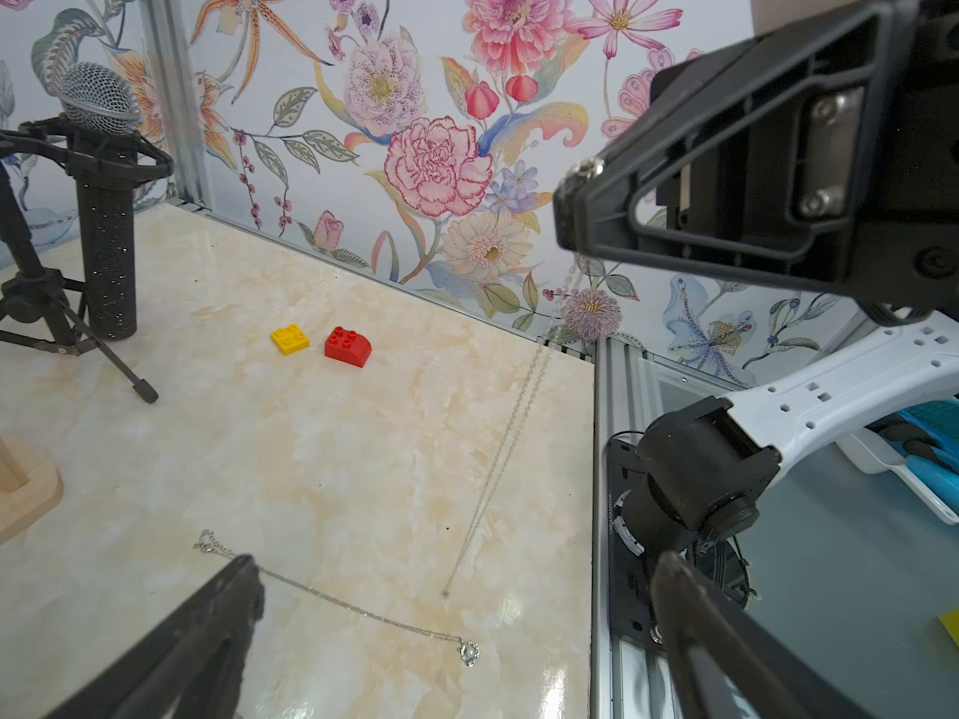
Query: Tell me whether the jaws would still fall short of the small glittering pendant seen at x=467, y=650 once pushed 3 inches along their axis. (Y/N)
Result: Y
Query: Give the up/down error between the gripper's forward axis and the small glittering pendant seen at x=467, y=650, measured in the wrist camera view.
Result: down by 9.2 inches
Query: Should the end effector go left or right so it's aligned with the yellow brick seen at x=291, y=340?
Result: left
Query: Tell me how much farther the gripper must advance to line up with the yellow brick seen at x=291, y=340.
Result: 14.3 inches
